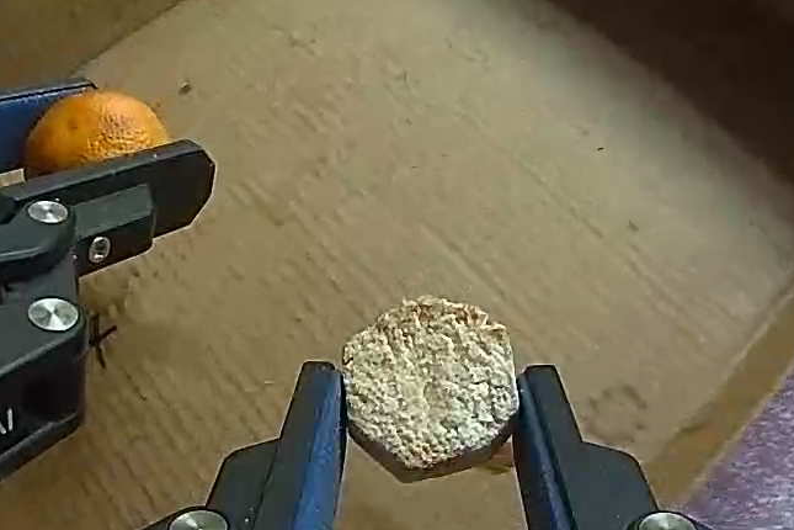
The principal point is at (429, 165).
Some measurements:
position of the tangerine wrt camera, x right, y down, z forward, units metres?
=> (-0.067, -0.012, 0.146)
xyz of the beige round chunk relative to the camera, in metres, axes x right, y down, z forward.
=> (0.001, 0.033, 0.115)
